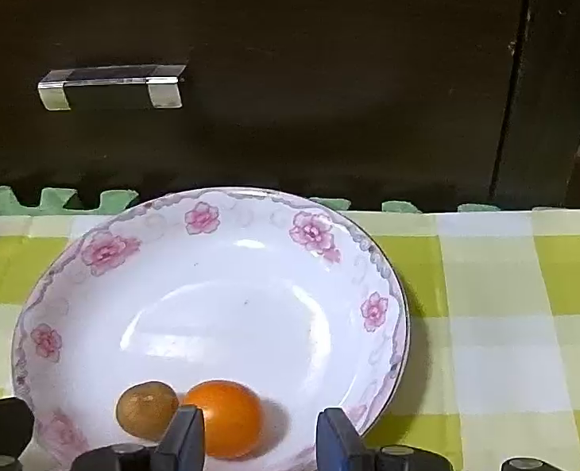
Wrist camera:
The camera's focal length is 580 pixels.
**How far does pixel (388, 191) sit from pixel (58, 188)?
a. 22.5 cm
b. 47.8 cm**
a

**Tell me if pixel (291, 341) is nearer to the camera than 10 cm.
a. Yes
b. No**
b

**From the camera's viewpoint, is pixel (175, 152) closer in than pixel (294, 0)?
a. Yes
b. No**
b

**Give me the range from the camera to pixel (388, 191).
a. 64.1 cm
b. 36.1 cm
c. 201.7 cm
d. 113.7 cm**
b

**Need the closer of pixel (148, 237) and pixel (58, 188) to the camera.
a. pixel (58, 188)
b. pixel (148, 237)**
b

